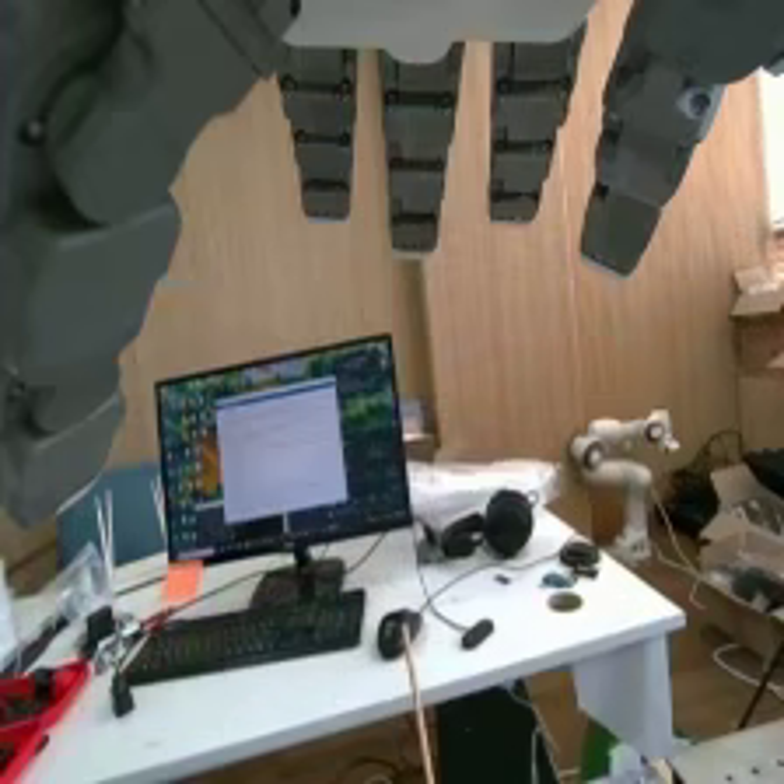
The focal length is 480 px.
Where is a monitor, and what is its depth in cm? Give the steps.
Pixel: (285, 460)
Opposite edges: (162, 472), (400, 433)
Apparent span = sqrt((400 - 162)^2 + (472 - 433)^2) = 241 px
Real span ≈ 53.7 cm
Depth = focal length * real span / apparent span = 480 * 53.7 / 241 = 107.0 cm
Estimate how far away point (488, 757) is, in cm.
99.5
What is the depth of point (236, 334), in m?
2.764
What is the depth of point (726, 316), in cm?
301.6
